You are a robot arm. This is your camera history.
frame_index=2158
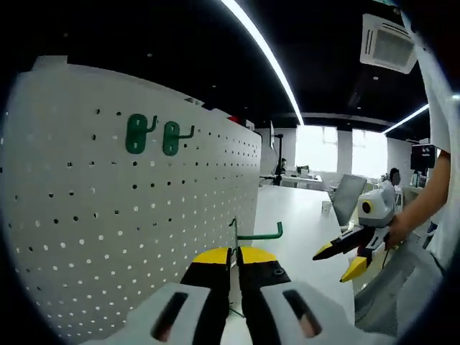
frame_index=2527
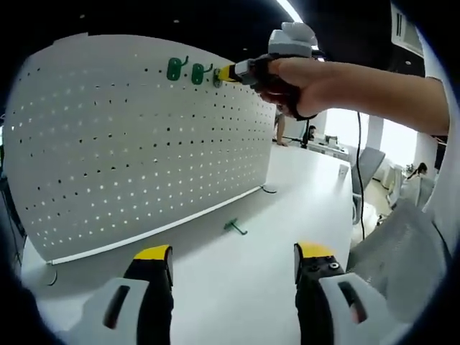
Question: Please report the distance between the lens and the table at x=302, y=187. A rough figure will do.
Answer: approx. 60 cm

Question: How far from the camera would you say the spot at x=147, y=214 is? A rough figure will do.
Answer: approx. 26 cm

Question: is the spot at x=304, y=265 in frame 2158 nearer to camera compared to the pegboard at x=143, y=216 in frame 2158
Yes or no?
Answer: no

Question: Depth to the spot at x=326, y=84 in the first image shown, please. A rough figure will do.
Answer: approx. 252 cm

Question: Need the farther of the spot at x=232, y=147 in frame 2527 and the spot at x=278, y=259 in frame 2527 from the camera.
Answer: the spot at x=232, y=147 in frame 2527

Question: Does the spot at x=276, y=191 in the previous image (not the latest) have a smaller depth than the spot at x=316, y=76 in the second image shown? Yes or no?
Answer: no

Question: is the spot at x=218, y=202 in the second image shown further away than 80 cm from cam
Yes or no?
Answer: no

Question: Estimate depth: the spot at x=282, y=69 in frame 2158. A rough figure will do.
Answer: approx. 203 cm

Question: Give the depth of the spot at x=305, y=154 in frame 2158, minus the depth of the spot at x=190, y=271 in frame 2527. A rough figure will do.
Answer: 479 cm

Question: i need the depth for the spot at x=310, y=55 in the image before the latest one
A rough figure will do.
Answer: approx. 176 cm

